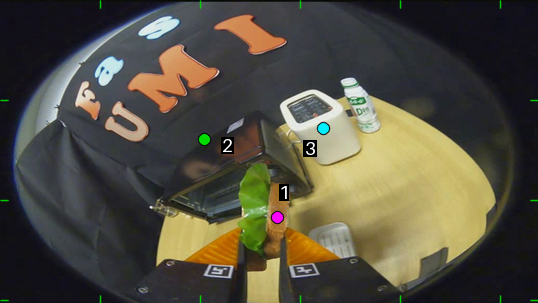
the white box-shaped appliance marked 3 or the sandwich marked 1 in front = sandwich
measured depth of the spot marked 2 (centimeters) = 79.7
